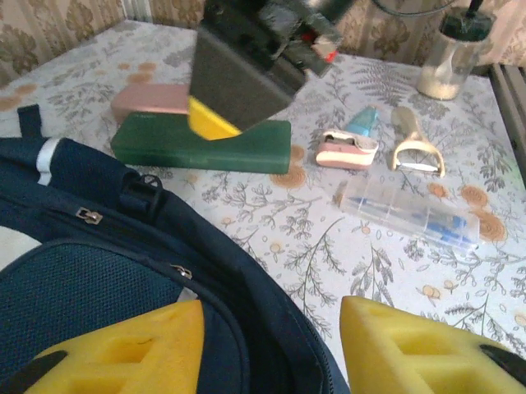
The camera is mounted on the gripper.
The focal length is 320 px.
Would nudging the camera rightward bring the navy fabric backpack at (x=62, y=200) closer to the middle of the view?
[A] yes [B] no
B
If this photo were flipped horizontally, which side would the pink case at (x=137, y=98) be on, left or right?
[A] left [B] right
B
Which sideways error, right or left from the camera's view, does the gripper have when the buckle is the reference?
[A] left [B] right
B
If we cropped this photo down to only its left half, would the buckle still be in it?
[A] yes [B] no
A
